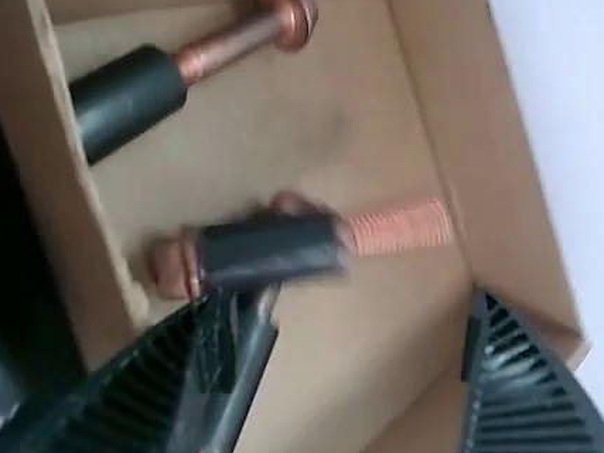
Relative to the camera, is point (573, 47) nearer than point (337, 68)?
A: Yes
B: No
B
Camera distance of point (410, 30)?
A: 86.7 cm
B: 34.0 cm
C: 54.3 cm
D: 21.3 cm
D
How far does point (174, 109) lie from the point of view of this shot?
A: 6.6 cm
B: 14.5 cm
B
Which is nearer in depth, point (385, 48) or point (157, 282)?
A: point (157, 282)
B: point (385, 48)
A
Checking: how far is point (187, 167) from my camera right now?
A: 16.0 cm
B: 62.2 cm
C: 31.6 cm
A
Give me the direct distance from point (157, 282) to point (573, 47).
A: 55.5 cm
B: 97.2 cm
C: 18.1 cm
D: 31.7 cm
C
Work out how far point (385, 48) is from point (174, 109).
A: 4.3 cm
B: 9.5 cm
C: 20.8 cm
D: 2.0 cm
B
